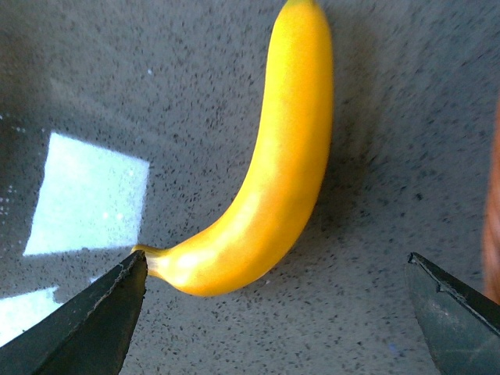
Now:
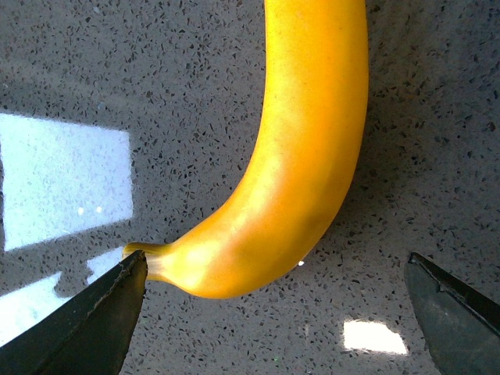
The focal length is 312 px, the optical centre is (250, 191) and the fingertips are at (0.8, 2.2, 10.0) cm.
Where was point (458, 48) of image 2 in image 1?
[400, 137]
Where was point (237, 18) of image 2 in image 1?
[248, 93]
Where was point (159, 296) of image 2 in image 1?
[152, 293]
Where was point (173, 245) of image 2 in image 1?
[171, 249]
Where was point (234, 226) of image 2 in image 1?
[222, 234]
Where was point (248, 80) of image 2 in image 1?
[249, 137]
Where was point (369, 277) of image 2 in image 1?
[318, 301]
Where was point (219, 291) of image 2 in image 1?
[203, 288]
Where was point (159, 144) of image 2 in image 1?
[176, 174]
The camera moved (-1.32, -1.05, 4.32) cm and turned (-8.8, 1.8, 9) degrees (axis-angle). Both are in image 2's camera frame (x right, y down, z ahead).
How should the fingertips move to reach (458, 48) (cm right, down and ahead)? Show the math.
In image 1: (400, 137)
Lens distortion: small
Without the rotation = (400, 137) rotated by (8.8, -1.8, -9) degrees = (380, 64)
Shift in x = 380 − 458 = -78 px
Pixels from centre = 380 − 250 = 130 px
Depth = (focal length × move right − pixels from centre × move ahead) ÷ shift = (312 × (-1.32) − 130 × 4.32) ÷ (-78) = (-411.84 − 561.6) ÷ (-78) = -973.44 ÷ (-78) = 12.5 cm
Right of the camera ≈ 8.5 cm
Down from the camera ≈ -5.8 cm
From the fingertips = (right, down, depth) − fingertips = (8.5, -5.8, 12.5) − (0.8, 2.2, 10.0) = (7.7, -8.0, 2.5) cm
Between the fingers? no
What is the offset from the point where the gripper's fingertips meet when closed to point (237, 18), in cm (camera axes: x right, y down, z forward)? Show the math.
In image 1: (248, 93)
Lens distortion: small
Without the rotation = (248, 93) rotated by (8.8, -1.8, -9) degrees = (218, 40)
Shift in y = 40 − 18 = 22 px
Pixels from centre = 40 − 191 = -151 px
Depth = (focal length × move down − pixels from centre × move ahead) ÷ shift = (312 × (-1.05) − (-151) × 4.32) ÷ 22 = (-327.6 − (-652.32)) ÷ 22 = 324.72 ÷ 22 = 14.8 cm
Right of the camera = (x − centre x) × depth ÷ focal length = (237 − 250) × 14.8 ÷ 312 = -0.6 cm
Down from the camera = (y − centre y) × depth ÷ focal length = (18 − 191) × 14.8 ÷ 312 = -8.2 cm
From the fingertips = (right, down, depth) − fingertips = (-0.6, -8.2, 14.8) − (0.8, 2.2, 10.0) = (-1.4, -10.4, 4.8) cm
Between the fingers? no
